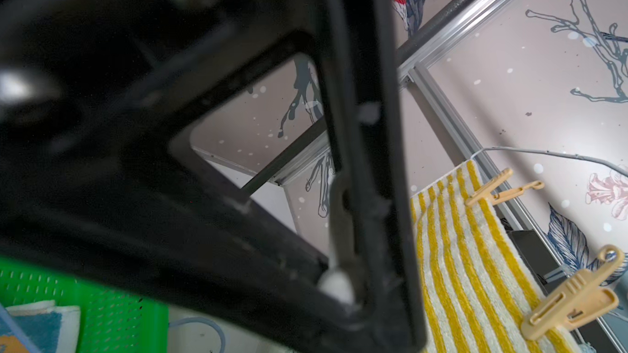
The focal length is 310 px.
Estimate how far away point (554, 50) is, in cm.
57.8
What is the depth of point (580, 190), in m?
0.511
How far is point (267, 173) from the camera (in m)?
0.420
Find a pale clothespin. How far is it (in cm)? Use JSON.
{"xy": [579, 300], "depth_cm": 19.2}
